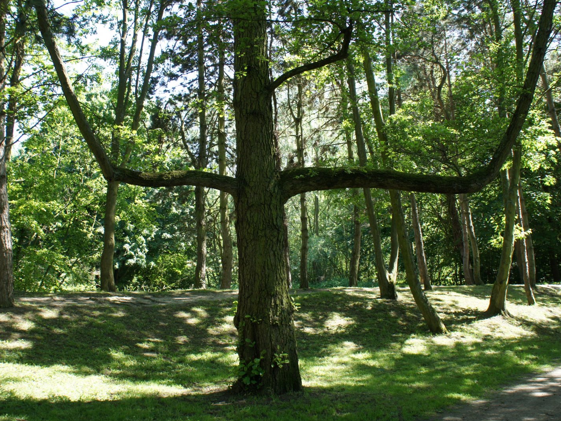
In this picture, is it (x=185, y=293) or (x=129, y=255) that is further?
(x=129, y=255)

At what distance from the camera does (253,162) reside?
20.2ft

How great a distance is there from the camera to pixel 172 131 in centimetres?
1797

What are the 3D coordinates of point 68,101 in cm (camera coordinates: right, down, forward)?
(-268, -138, 592)

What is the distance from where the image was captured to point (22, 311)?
32.4 feet

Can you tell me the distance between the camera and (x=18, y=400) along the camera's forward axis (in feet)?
18.3

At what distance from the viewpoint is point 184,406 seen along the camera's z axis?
5.65 meters

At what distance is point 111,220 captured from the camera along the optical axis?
14121mm

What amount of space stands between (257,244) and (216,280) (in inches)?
1105

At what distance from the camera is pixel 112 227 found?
46.0 ft

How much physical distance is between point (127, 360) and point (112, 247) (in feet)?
19.8

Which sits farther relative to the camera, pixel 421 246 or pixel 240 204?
pixel 421 246

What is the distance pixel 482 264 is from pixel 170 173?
26.7 m

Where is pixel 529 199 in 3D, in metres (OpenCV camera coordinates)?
(11.05, -0.51, 21.82)

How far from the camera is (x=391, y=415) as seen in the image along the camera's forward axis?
5531 millimetres

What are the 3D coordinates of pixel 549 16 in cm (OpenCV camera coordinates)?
(338, -244, 616)

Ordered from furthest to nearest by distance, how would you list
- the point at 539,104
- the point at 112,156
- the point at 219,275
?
the point at 219,275 > the point at 539,104 > the point at 112,156

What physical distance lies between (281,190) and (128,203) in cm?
1283

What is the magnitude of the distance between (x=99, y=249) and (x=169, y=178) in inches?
775

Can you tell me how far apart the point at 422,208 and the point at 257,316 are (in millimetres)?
22326

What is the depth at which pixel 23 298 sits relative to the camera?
1169 centimetres

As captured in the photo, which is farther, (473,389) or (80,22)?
(80,22)

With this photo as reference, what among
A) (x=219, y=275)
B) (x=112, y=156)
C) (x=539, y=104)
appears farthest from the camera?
(x=219, y=275)
